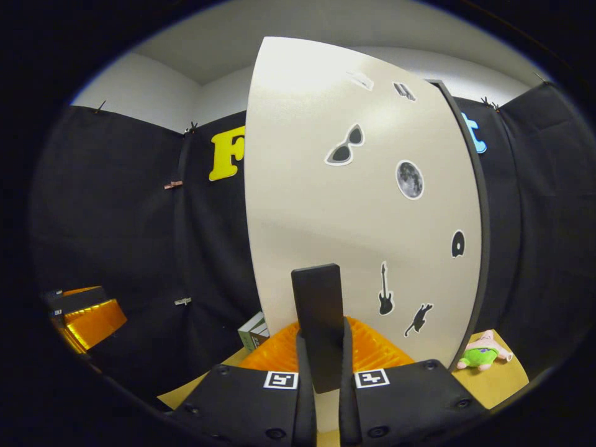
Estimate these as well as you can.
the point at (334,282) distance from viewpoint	4.5 in
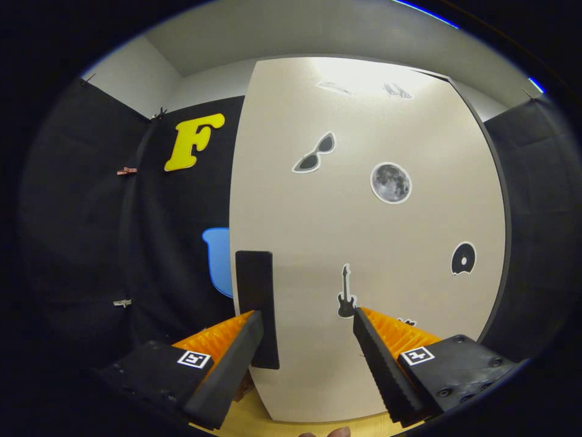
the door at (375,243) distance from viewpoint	6.9 in
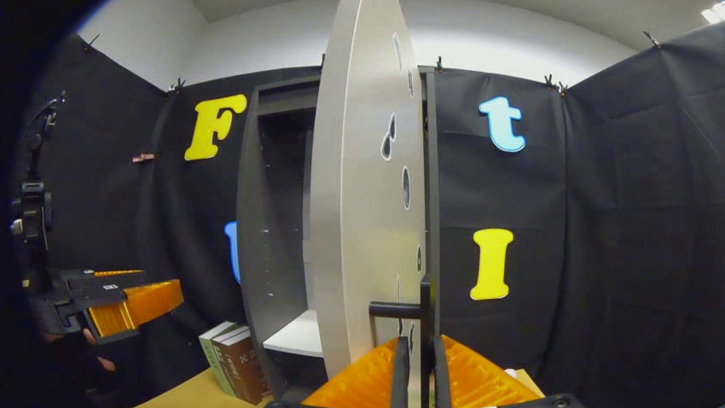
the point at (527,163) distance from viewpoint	31.3 in
